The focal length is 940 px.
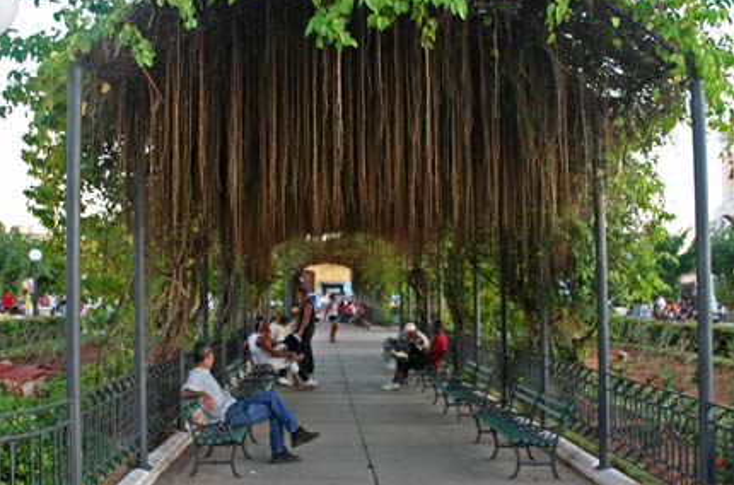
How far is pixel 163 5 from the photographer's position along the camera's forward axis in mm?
6239

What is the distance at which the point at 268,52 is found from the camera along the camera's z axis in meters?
7.24

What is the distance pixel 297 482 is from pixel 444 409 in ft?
17.6

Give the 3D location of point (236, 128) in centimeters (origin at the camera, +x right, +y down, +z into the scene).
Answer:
(-100, -87, 724)

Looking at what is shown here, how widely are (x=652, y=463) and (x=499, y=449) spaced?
243 centimetres

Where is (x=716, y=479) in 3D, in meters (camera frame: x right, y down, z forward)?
(2.21, 1.50, 5.96)

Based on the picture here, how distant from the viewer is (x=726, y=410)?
5823 mm

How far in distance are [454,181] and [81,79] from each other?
128 inches

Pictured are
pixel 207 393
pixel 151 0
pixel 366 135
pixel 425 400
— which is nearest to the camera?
pixel 151 0

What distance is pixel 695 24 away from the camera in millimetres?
6150

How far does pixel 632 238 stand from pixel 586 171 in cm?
311

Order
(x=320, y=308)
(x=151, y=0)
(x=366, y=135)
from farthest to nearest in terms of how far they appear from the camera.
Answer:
1. (x=320, y=308)
2. (x=366, y=135)
3. (x=151, y=0)

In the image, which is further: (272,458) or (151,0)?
(272,458)

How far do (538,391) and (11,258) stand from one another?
43.2 metres

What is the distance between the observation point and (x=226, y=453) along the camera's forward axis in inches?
371

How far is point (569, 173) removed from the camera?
27.3 feet

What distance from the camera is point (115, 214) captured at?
343 inches

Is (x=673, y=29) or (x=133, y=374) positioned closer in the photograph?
(x=673, y=29)

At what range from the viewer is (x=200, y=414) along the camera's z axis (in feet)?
30.8

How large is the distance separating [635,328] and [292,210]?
12434 mm

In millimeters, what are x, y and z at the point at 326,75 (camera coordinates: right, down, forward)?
(-302, -1255, 7091)

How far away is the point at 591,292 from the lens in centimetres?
1081

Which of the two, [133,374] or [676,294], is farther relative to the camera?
[676,294]
